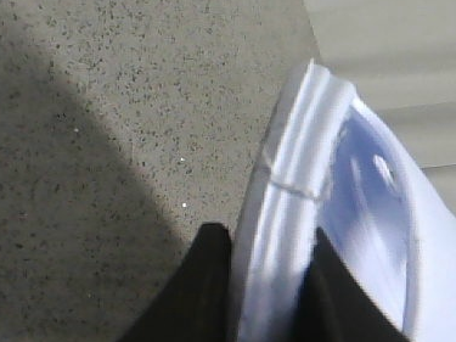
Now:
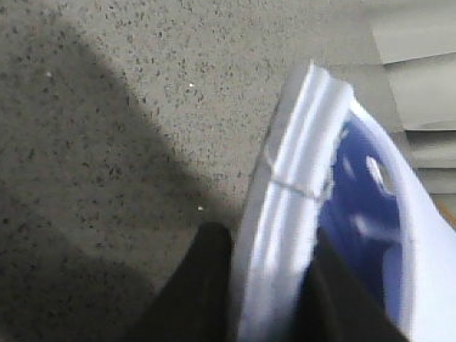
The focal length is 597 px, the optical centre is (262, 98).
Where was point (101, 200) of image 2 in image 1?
[102, 237]
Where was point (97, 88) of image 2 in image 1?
[109, 147]
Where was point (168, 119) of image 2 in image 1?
[161, 183]
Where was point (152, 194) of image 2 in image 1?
[142, 242]
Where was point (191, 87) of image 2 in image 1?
[182, 160]
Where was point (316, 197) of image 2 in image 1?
moved
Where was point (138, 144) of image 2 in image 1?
[134, 198]
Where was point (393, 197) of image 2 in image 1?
moved
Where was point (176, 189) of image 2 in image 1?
[162, 243]
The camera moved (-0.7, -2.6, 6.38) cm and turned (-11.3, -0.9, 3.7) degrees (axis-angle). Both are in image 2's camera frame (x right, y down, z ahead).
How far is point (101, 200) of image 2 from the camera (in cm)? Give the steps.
Match in image 1: (102, 237)
Lens distortion: small
With the camera's turn undone = (102, 237) rotated by (11.3, 0.9, -3.7) degrees = (121, 126)
Parallax in y = 126 − 200 = -74 px
Pixels from centre = 126 − 98 = 28 px
Depth = (focal length × move down − pixels from centre × move ahead) ÷ parallax = (597 × (-2.6) − 28 × 6.38) ÷ (-74) = (-1552.2 − 178.64) ÷ (-74) = -1730.84 ÷ (-74) = 23.4 cm
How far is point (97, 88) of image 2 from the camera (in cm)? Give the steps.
Match in image 1: (109, 147)
Lens distortion: small
With the camera's turn undone = (109, 147) rotated by (11.3, 0.9, -3.7) degrees = (118, 38)
Parallax in y = 38 − 88 = -50 px
Pixels from centre = 38 − 98 = -60 px
Depth = (focal length × move down − pixels from centre × move ahead) ÷ parallax = (597 × (-2.6) − (-60) × 6.38) ÷ (-50) = (-1552.2 − (-382.8)) ÷ (-50) = -1169.4 ÷ (-50) = 23.4 cm
